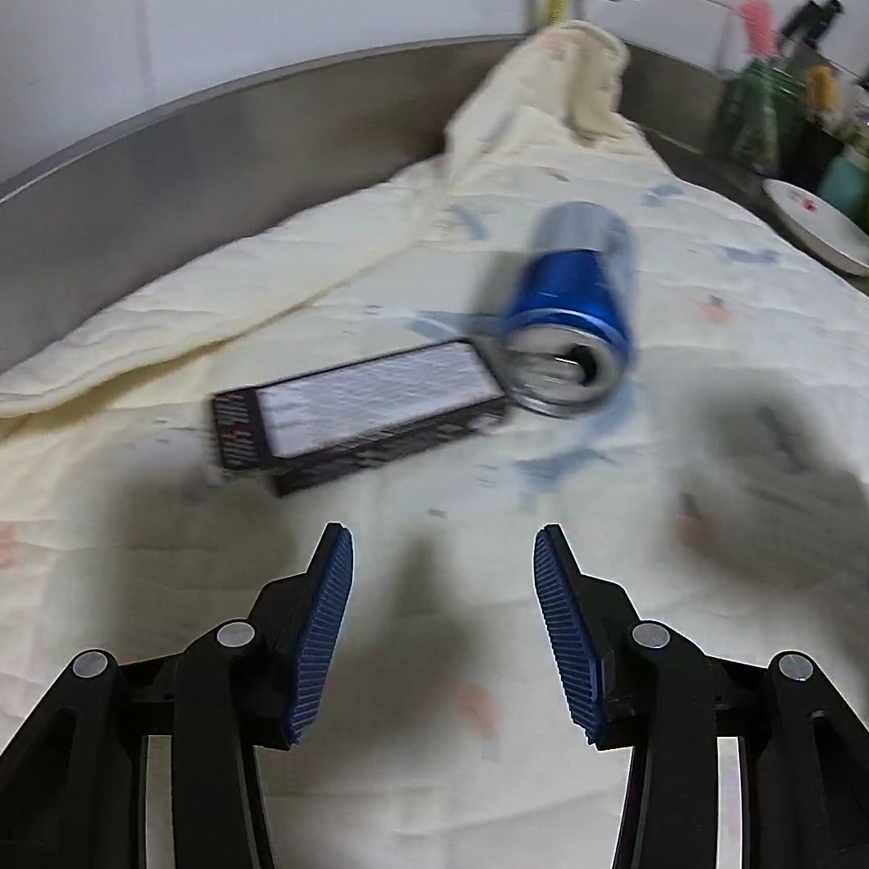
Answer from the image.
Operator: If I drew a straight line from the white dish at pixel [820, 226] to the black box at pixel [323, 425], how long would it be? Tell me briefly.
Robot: Best guess: 63.6 cm.
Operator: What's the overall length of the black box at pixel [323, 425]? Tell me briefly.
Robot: 12.1 cm or so.
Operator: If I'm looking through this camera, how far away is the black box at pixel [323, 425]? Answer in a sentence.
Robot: It's 19.9 cm away.
